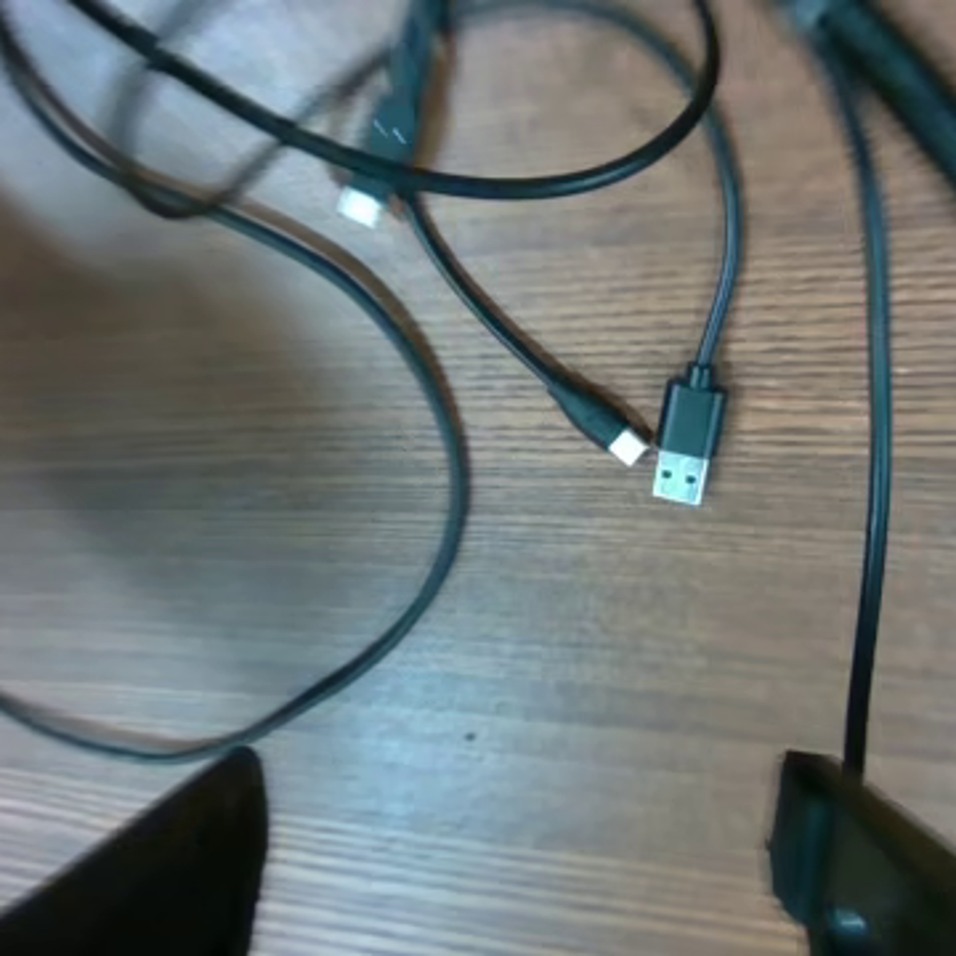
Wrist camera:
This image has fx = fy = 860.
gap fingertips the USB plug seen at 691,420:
13.2 centimetres
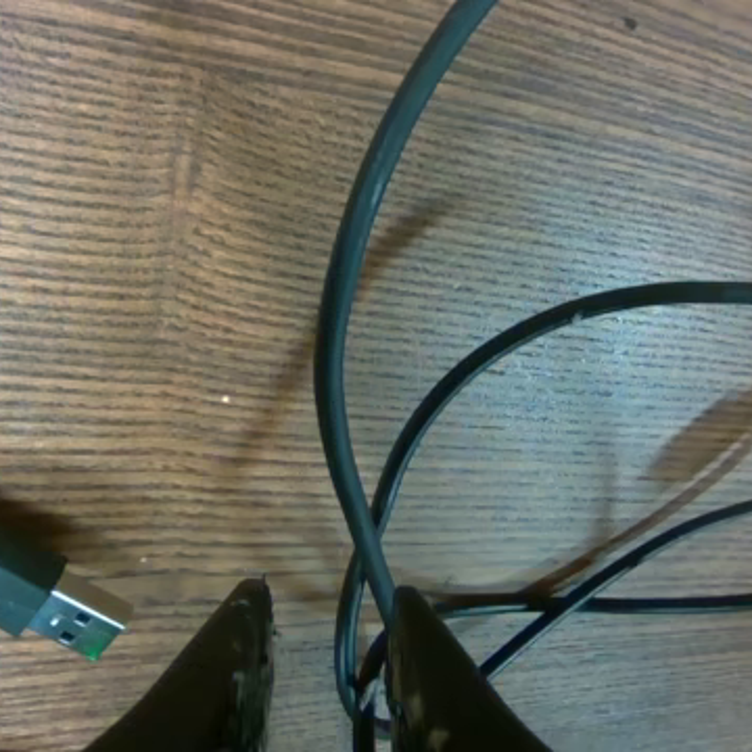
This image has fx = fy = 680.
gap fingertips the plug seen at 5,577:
4.9 centimetres
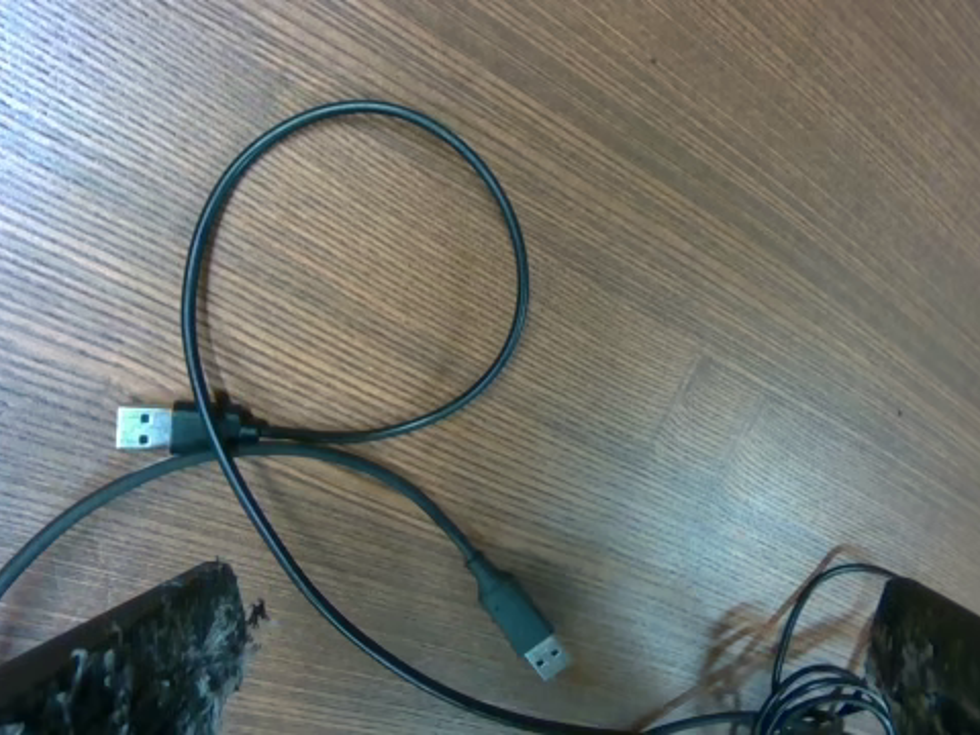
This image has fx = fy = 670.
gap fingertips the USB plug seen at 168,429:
13.8 centimetres
